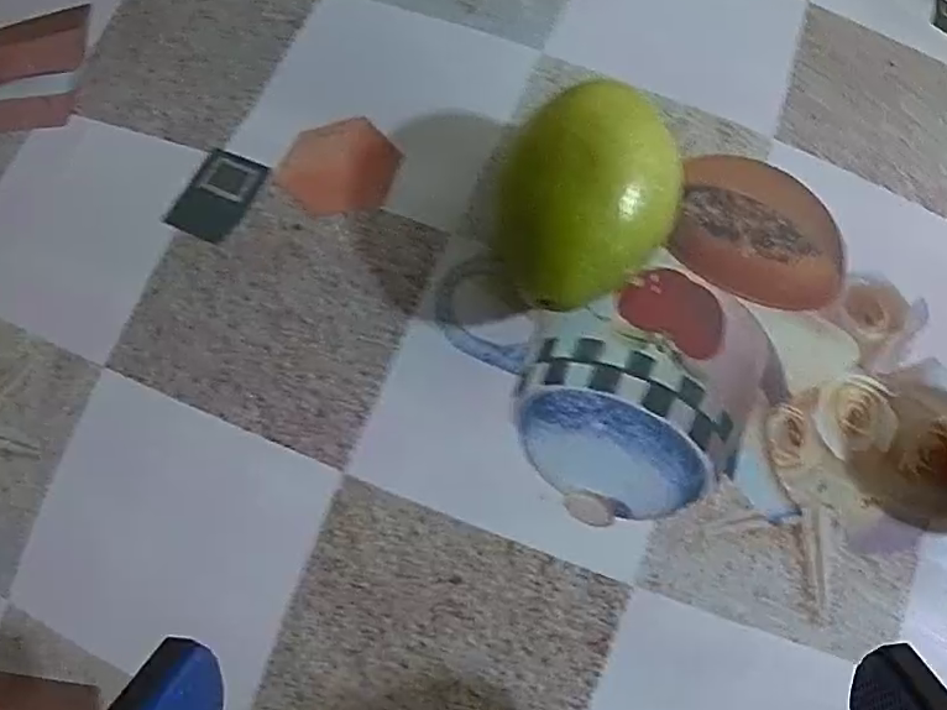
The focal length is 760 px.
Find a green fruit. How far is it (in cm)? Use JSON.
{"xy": [589, 196], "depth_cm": 14.5}
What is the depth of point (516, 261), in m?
0.152
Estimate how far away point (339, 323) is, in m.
0.169
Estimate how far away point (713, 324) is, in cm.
17.6
